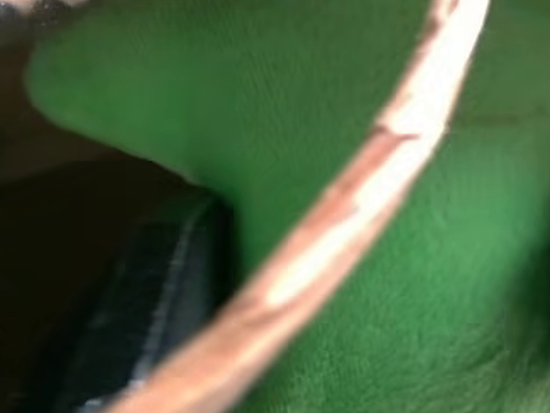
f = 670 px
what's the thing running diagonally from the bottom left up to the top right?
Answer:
a long, blurry, brownish-pink strip
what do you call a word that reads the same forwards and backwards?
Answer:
it's called a palindrome.
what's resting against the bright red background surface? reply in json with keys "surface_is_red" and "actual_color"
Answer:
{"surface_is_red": false, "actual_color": "green"}
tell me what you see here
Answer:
it's a blurry close-up of a soft-looking green surface with a curved brownish-pink strip across it and something black at the lower left.
In this image, which is closer: the spot at pixel (109, 327) or the spot at pixel (124, 131)?
Answer:
The spot at pixel (109, 327).
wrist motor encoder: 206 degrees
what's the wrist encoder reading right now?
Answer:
206 degrees
